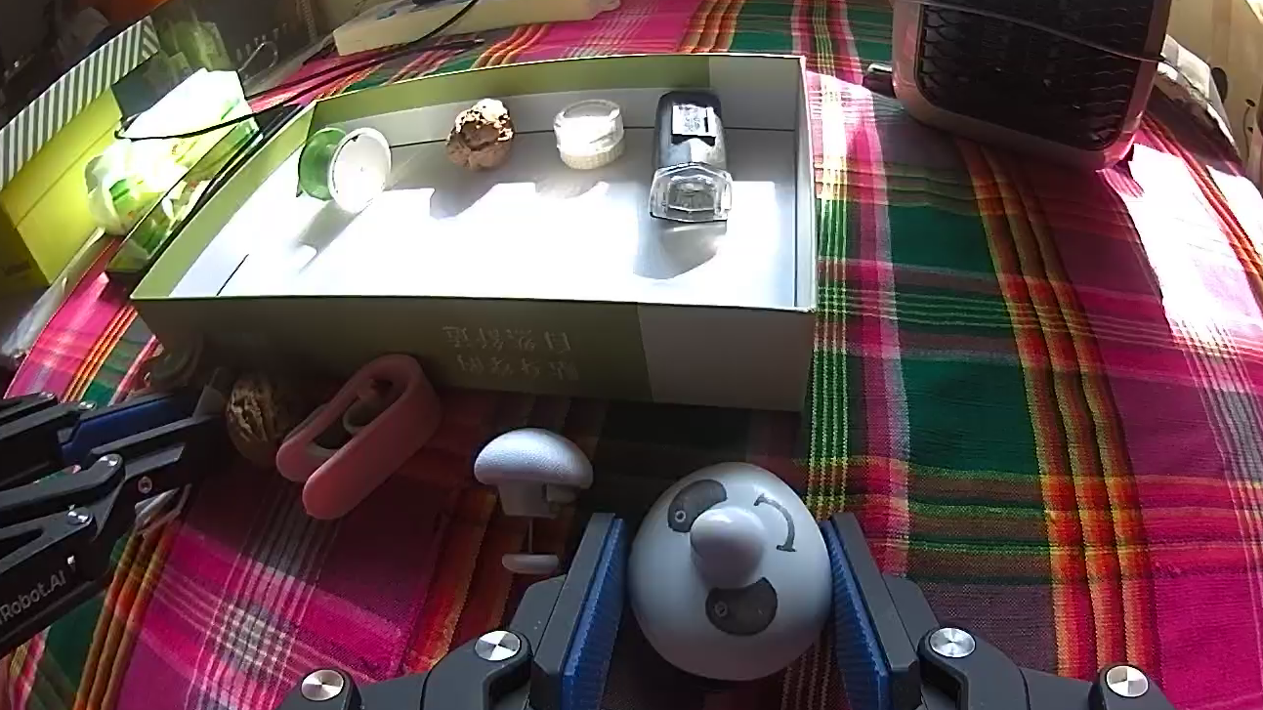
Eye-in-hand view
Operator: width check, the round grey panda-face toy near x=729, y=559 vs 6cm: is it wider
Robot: no
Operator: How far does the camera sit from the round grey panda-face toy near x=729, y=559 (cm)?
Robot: approximately 10.1cm
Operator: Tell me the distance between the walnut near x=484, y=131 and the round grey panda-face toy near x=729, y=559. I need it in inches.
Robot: approximately 7.5in
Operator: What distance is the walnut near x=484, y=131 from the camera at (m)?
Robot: approximately 0.209m
